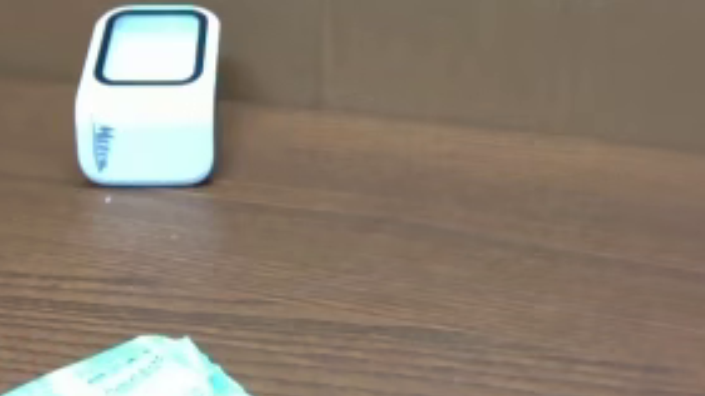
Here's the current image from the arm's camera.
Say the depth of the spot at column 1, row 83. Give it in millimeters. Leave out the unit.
685
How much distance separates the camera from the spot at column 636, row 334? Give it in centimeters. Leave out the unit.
41.7
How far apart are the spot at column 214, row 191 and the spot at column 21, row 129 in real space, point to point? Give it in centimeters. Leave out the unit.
18.5
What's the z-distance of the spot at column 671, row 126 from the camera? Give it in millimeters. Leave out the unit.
606
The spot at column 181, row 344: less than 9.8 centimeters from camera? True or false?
False
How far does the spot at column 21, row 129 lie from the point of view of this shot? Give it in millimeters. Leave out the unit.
602
